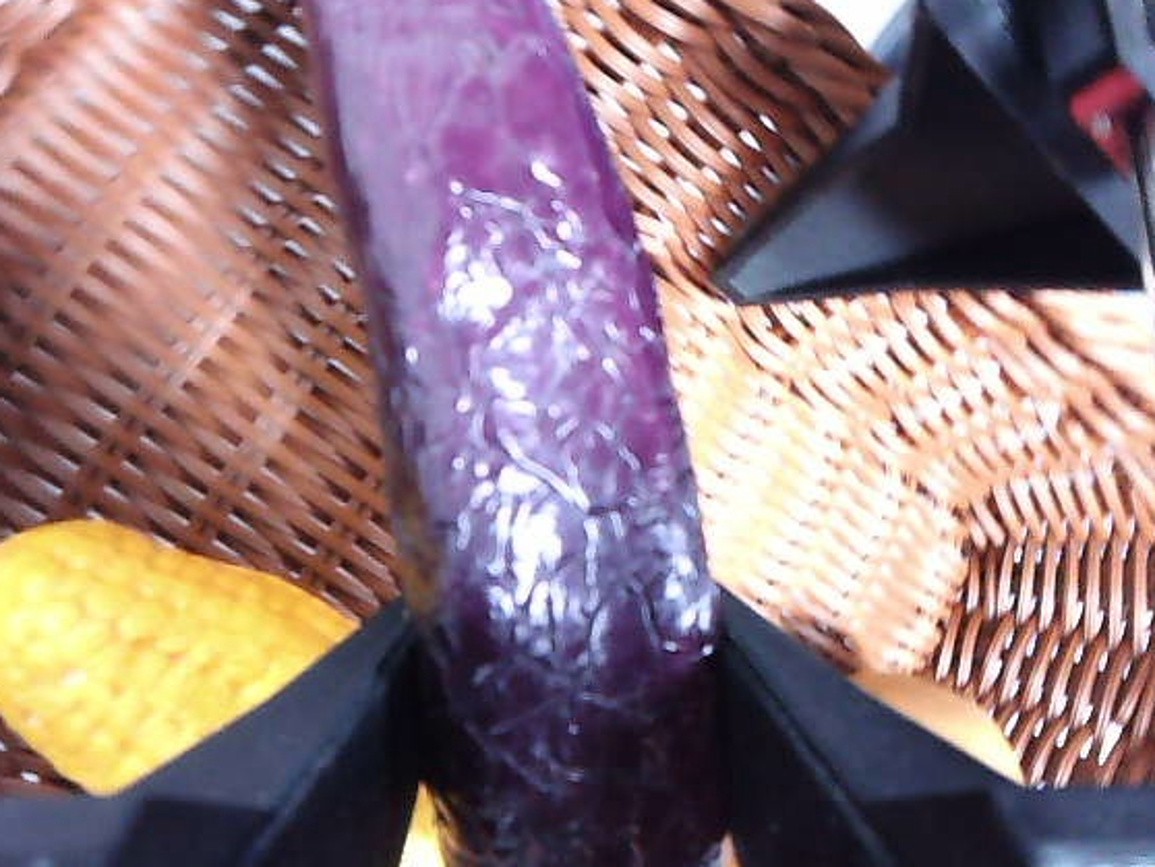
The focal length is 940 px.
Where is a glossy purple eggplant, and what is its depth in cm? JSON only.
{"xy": [528, 441], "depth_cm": 8.8}
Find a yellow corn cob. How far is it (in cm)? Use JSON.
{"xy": [116, 650], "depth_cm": 15.7}
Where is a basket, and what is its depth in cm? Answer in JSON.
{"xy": [137, 236], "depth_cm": 19.3}
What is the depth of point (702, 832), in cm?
6.9
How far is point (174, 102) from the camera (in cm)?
20.0
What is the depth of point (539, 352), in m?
0.089
